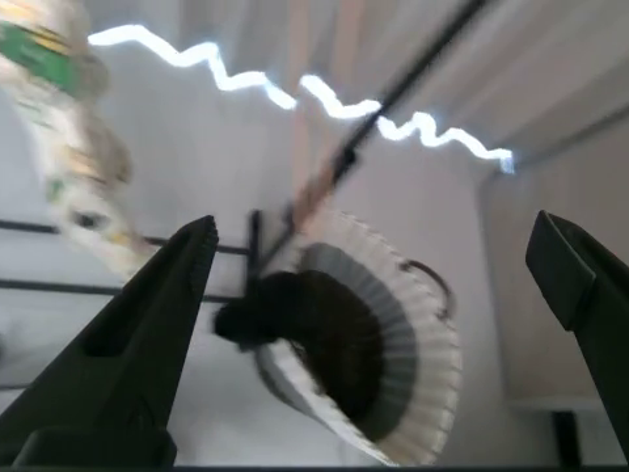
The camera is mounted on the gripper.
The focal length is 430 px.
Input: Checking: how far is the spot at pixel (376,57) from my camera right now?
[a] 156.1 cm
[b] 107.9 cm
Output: b
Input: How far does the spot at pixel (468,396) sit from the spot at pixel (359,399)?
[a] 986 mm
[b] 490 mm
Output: b
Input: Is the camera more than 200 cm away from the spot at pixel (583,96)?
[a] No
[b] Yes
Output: a
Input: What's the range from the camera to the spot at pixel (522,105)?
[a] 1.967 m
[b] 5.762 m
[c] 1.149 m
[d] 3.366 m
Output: c
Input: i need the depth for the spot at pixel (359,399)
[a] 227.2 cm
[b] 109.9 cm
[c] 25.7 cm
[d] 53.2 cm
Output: b
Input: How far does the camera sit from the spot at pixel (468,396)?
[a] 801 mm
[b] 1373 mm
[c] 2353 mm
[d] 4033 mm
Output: b
